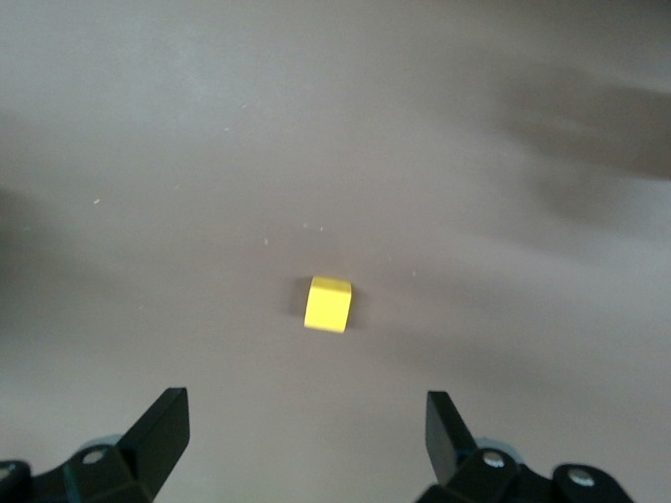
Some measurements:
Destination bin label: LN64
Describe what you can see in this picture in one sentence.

A small yellow block sits on a plain grey surface, with two black gripper fingers visible at the bottom of the view.

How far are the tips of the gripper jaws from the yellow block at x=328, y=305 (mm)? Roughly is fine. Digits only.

317

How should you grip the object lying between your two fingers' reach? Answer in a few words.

Gently, by two opposite sides.

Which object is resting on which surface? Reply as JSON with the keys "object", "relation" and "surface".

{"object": "yellow block", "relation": "on", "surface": "grey surface"}

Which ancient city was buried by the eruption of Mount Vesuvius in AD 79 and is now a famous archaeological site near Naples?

Pompeii was buried by that eruption.

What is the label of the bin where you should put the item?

The destination bin label is LN64.

